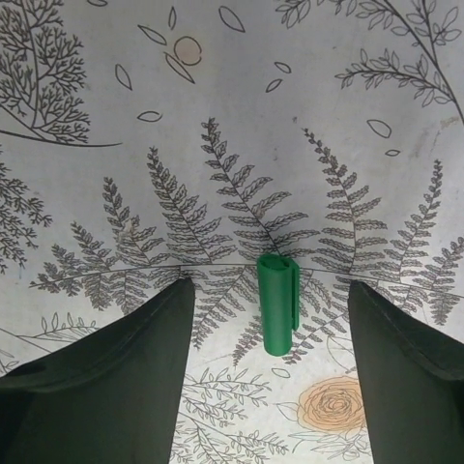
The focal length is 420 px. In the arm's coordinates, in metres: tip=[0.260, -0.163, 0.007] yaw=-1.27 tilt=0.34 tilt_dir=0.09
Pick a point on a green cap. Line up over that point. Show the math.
Green cap: pixel (278, 311)
Going straight down, the gripper lands at: (272, 288)
Offset right in the image ≈ 0.002 m
Offset up in the image ≈ -0.005 m
Image right, in the arm's axes = (cos(yaw), sin(yaw)) = (cos(-1.27), sin(-1.27)) = (0.296, -0.955)
Image up, in the arm's axes = (-sin(yaw), cos(yaw)) = (0.955, 0.296)
Move = offset right × image right + offset up × image up = 0.002 × (0.296, -0.955) + (-0.005) × (0.955, 0.296) = (-0.004, -0.003) m
New position = tip + move = (0.260, -0.163) + (-0.004, -0.003) = (0.256, -0.166) m
Length of the move = √((-0.004)² + (-0.003)²) = 0.005 m
Lined up to begin with (within 0.02 m)? 0.005 < 0.02, so yes
